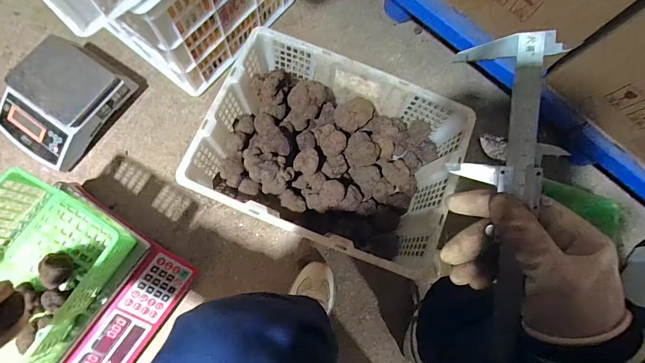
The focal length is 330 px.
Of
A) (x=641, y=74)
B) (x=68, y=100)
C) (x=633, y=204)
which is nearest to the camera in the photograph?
(x=641, y=74)

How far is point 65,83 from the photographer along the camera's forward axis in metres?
0.691

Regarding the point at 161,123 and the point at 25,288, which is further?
the point at 161,123

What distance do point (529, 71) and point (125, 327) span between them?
0.728 m

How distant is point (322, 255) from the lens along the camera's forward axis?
0.721 m

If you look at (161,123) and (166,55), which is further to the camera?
(161,123)

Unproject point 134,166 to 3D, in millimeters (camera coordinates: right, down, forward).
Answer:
(-421, -34, 743)

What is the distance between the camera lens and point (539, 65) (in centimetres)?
21.2

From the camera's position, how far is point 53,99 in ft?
2.221

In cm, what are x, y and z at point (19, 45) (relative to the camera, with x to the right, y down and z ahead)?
(-74.6, -33.6, 81.6)

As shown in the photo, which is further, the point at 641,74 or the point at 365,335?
the point at 365,335

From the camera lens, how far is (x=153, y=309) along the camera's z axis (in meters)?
0.636

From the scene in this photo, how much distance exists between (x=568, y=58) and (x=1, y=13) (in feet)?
4.205

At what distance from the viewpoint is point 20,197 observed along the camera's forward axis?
0.561 m

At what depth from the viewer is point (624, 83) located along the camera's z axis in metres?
0.564

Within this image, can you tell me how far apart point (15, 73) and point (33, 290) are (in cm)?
45.8

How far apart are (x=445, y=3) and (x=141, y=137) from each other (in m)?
0.734

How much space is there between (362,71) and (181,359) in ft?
1.867

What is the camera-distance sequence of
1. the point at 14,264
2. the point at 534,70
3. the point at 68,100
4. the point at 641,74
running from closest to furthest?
the point at 534,70
the point at 641,74
the point at 14,264
the point at 68,100

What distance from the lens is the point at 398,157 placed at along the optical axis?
76.5 centimetres

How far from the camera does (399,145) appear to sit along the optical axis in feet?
2.423

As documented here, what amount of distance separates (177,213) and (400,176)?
0.491 m

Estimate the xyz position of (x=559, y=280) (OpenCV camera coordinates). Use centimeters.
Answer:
(14.3, 6.0, 19.9)
